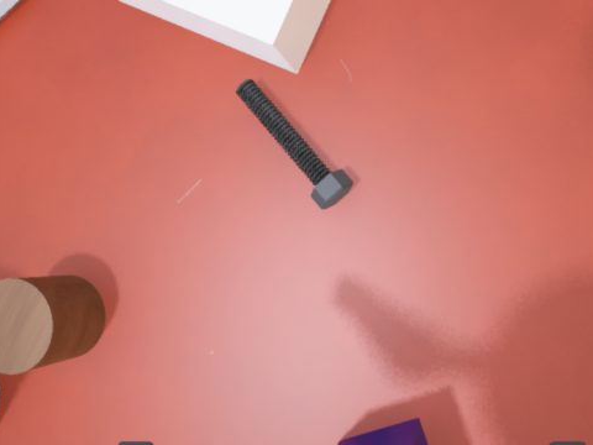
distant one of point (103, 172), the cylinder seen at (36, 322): point (103, 172)
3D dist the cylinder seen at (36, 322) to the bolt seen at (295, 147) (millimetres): 129
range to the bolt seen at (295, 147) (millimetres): 248
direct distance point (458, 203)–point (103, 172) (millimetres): 167
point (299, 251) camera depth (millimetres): 258
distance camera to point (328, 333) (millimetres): 253
